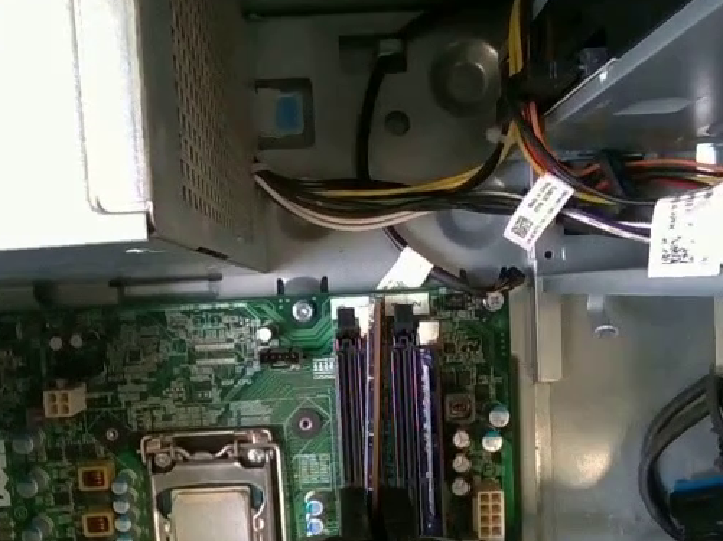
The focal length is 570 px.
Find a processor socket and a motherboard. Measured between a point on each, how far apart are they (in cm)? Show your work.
Processor socket: at (217, 479), depth ≈ 21.7 cm
Motherboard: at (69, 456), depth ≈ 22.0 cm
Difference in the image plane ≈ 5.9 cm
Depth difference = 22.0 − 21.7 = 0.3 cm
Total distance = √(difference in the image plane² + depth difference²) = √(5.9² + 0.3²) = 5.9 cm
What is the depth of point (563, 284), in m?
0.201
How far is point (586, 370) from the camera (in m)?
0.237
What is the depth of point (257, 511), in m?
0.219
